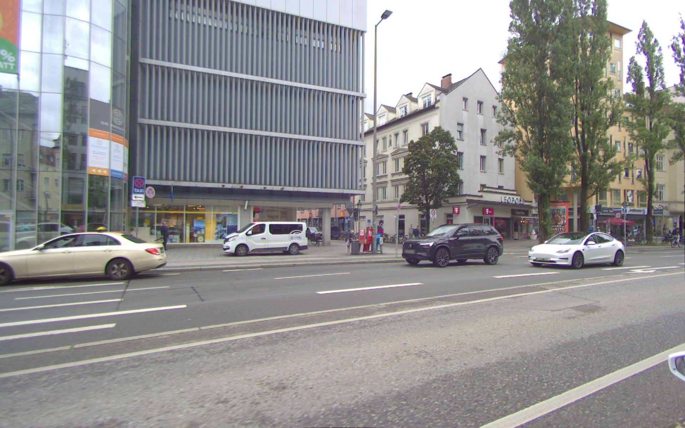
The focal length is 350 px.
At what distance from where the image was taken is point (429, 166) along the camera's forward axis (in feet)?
132

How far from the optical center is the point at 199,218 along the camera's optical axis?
27.3 meters

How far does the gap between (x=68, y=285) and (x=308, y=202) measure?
20889 mm

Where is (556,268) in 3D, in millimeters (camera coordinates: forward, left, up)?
(12709, -7630, -1809)

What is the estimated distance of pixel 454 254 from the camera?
14428mm

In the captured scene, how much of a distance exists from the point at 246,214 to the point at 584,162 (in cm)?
2994

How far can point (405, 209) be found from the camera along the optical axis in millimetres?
43816

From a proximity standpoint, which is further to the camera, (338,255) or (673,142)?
(673,142)

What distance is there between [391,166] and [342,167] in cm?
1785

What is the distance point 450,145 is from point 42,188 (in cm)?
3167

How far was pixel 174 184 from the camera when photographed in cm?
2504

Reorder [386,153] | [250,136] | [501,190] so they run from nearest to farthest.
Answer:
[250,136]
[501,190]
[386,153]

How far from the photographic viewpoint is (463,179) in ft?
136

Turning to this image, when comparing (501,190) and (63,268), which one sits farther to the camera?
(501,190)

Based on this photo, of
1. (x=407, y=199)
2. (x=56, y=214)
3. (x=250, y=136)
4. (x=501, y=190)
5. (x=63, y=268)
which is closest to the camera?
(x=63, y=268)

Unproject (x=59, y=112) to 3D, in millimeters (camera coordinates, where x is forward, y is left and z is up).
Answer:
(17366, 14125, 4953)

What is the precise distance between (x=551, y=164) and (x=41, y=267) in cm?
3242

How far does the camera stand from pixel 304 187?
1088 inches

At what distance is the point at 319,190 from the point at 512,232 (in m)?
26.9

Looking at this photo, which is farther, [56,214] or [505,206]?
[505,206]

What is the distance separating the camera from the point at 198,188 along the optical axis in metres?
25.6

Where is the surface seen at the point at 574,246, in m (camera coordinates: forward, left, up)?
(13.96, -9.11, -1.14)

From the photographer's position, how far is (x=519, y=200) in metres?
40.3
